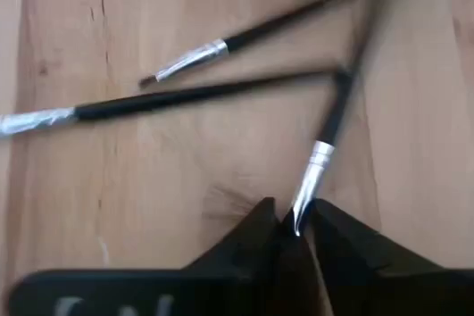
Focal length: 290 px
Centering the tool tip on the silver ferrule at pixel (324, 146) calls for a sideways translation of 1.0 cm right.
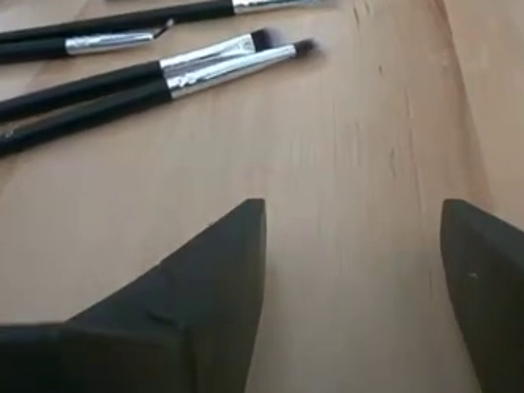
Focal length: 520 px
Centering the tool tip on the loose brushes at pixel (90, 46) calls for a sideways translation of 8.7 cm left.
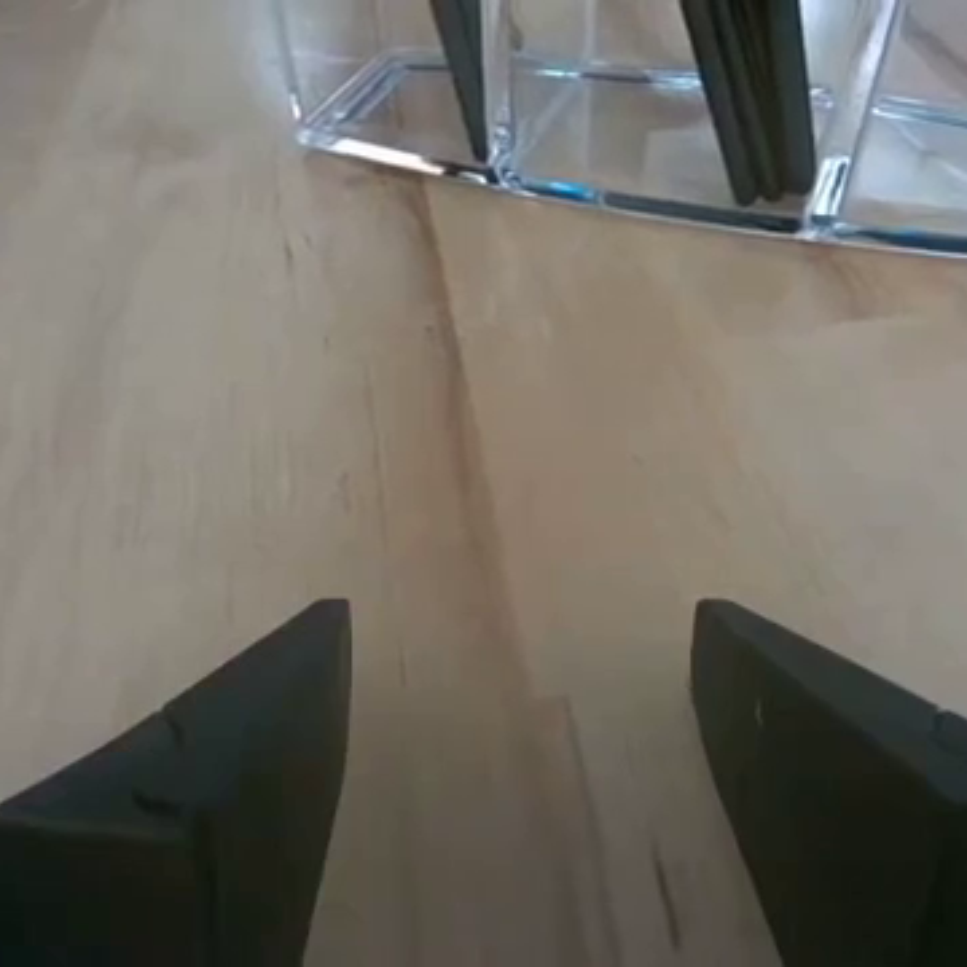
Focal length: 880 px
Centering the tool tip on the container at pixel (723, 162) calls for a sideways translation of 4.8 cm right.
